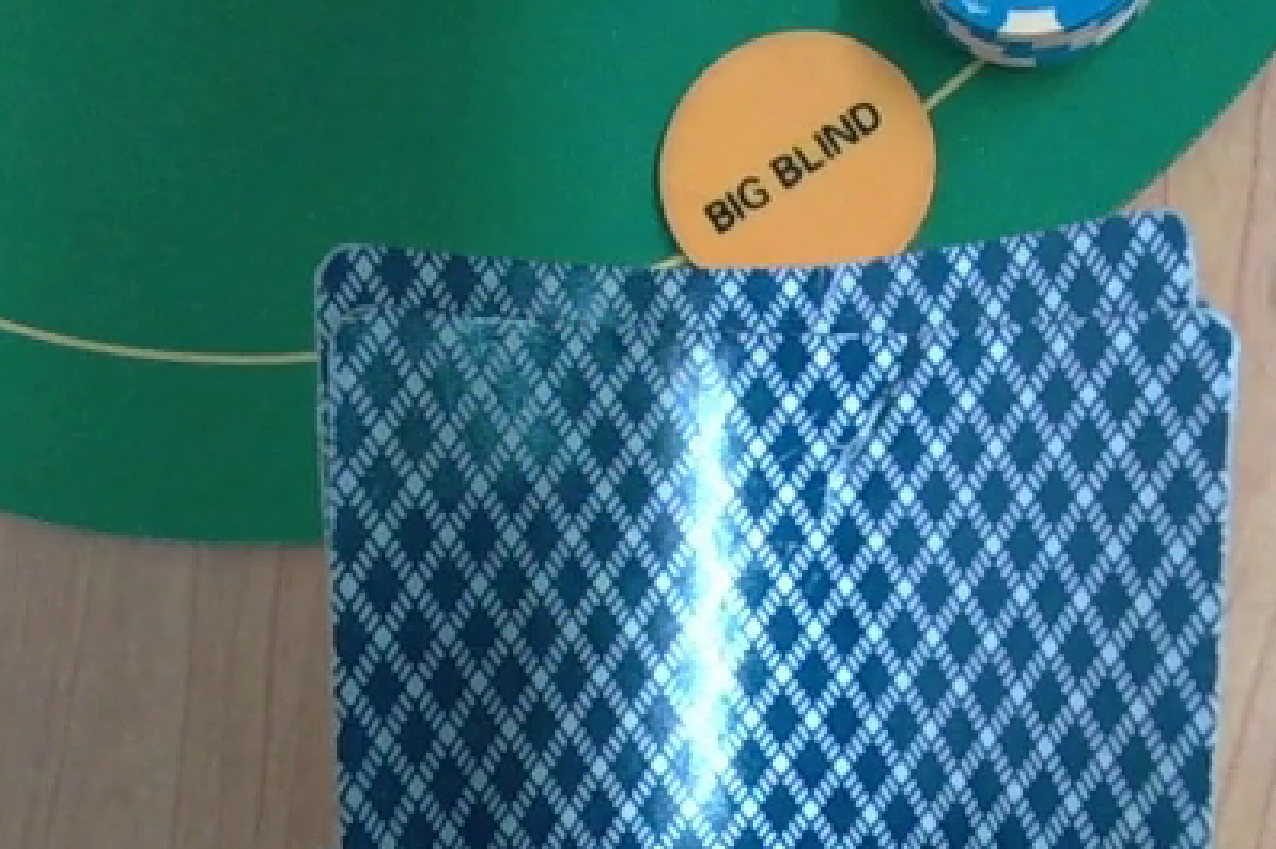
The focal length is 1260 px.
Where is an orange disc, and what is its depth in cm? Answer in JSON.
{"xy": [799, 155], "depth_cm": 22.0}
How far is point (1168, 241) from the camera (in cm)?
7.4
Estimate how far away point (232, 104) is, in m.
0.243
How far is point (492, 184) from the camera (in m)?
0.233
